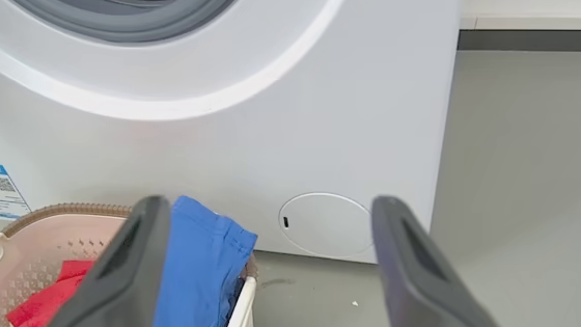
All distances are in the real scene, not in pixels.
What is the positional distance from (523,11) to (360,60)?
0.682 metres

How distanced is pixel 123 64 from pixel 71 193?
0.736ft

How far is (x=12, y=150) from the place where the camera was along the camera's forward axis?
24.54 inches

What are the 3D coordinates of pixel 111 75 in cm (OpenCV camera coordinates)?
(-18.9, -9.3, 53.4)

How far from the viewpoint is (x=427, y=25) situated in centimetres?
41.6

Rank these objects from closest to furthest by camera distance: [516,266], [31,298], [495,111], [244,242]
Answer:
1. [244,242]
2. [31,298]
3. [516,266]
4. [495,111]

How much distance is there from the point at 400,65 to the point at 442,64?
33 millimetres

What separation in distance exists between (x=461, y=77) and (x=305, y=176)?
0.549 metres

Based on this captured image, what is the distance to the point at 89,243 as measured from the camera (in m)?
0.588

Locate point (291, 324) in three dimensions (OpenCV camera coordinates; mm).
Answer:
(-1, 191, 603)

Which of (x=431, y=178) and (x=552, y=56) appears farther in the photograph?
(x=552, y=56)

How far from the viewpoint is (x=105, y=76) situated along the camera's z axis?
1.757 ft

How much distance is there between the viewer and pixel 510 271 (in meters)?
0.638

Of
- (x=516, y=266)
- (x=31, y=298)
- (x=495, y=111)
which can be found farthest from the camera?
(x=495, y=111)

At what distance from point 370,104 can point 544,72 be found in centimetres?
63.7

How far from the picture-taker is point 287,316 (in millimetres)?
613

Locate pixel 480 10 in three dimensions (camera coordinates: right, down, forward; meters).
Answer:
(0.358, -0.289, 1.002)

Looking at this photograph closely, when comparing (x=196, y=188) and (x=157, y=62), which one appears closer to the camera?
(x=157, y=62)

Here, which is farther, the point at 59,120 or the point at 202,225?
the point at 59,120

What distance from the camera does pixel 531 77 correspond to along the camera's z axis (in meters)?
0.960

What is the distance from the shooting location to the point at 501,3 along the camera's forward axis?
984 mm

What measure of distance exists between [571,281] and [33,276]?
2.079ft

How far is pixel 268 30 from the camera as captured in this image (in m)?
0.465
